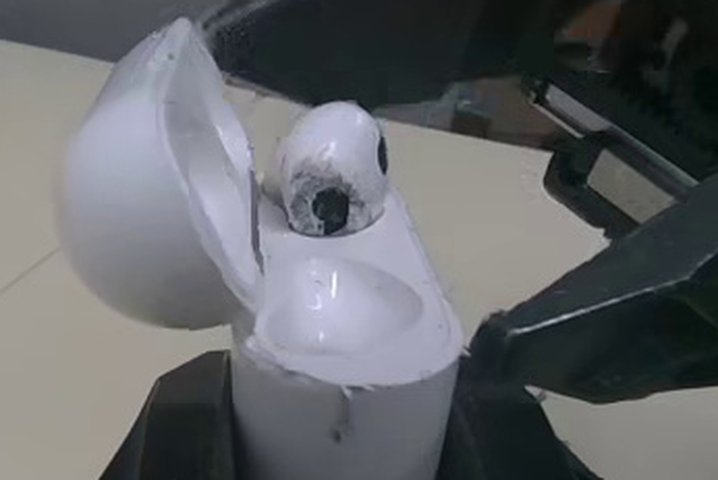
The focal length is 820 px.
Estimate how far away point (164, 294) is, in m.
0.073
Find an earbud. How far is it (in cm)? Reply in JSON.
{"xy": [330, 163], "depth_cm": 7.6}
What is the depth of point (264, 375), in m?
0.069
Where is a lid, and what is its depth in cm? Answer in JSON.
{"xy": [156, 198], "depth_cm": 6.9}
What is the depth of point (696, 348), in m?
0.093
